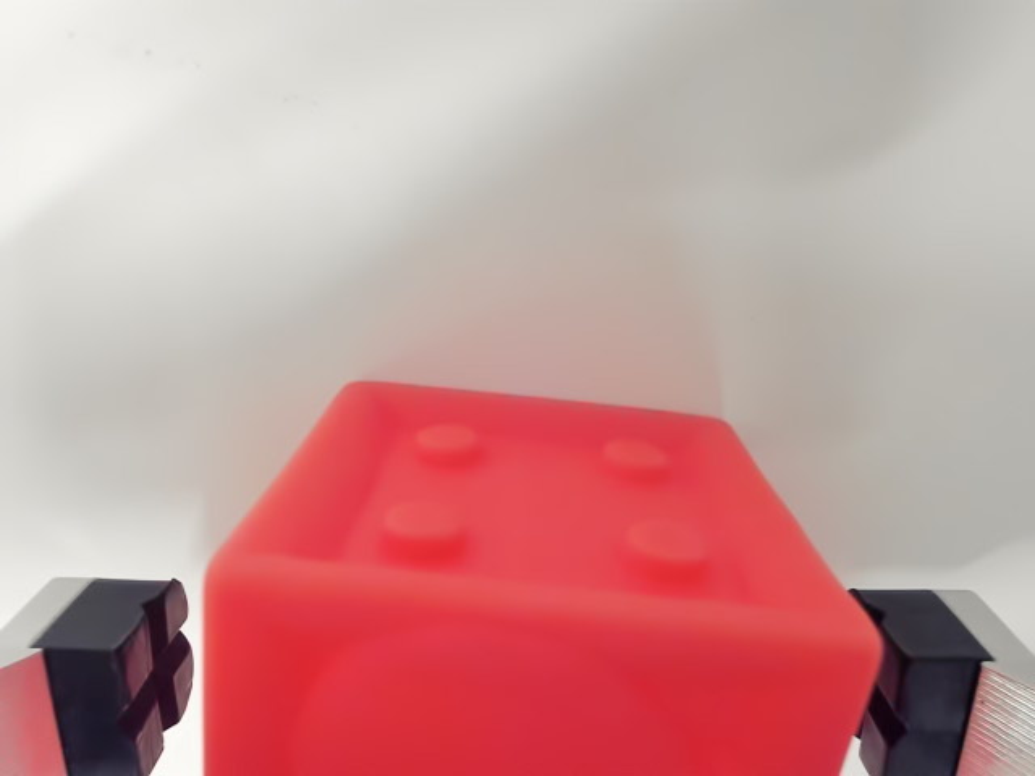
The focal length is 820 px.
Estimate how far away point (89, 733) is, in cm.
8.8
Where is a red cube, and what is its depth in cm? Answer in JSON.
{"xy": [479, 582], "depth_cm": 6.7}
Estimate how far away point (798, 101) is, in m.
0.101
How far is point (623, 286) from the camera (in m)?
0.108
